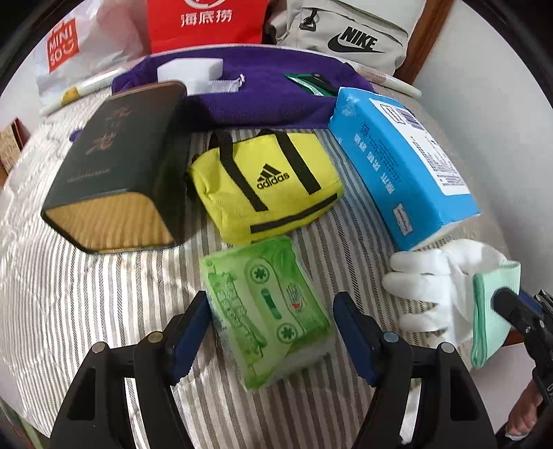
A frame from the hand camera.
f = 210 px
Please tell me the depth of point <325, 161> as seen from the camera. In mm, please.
Point <325, 161> sits about 150 millimetres away.
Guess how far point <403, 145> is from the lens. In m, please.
Close to 0.126 metres.
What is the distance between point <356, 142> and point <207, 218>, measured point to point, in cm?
Straight line: 14.4 centimetres.
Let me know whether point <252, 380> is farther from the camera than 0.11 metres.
no
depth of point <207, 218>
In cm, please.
14.0 centimetres from the camera.
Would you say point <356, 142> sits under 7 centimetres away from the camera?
no
